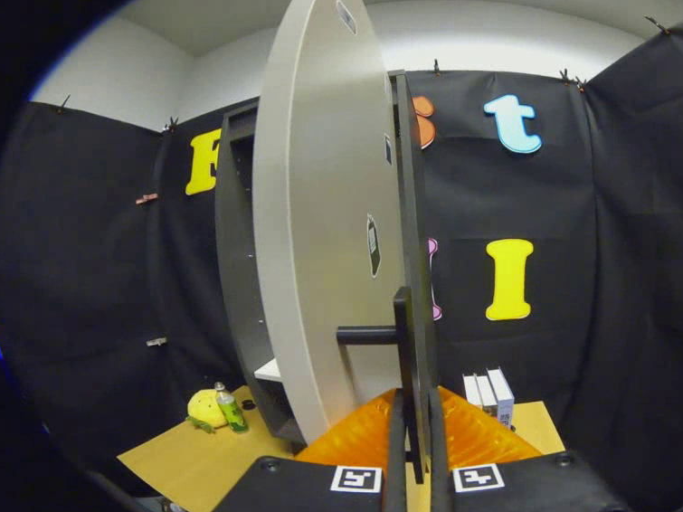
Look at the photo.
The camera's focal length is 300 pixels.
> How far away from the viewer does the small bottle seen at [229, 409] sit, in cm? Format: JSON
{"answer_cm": 73.3}
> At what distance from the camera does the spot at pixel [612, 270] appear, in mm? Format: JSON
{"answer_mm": 695}
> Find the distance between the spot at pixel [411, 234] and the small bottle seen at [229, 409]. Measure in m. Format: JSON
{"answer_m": 0.778}
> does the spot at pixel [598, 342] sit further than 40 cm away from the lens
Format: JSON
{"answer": true}
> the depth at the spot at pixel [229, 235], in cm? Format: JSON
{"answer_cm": 61.1}
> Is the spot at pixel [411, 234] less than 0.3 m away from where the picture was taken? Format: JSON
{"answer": false}
